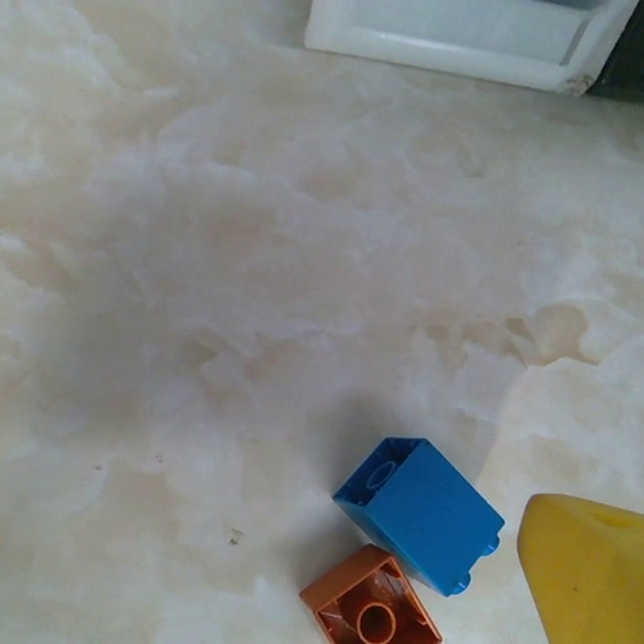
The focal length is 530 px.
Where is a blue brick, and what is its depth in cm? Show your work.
Pixel: (409, 499)
Edges: (366, 460), (476, 559)
Size in pixels = sqrt((476 - 366)**2 + (559 - 460)**2) = 148 px
True size ~ 4.7 cm
Distance = focal length * true size / size in pixels = 530 * 4.7 / 148 = 16.8 cm
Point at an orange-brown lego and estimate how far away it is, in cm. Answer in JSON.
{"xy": [364, 603], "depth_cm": 16.8}
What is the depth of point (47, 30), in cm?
21.1
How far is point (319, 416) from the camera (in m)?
0.199
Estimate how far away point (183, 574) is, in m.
0.180
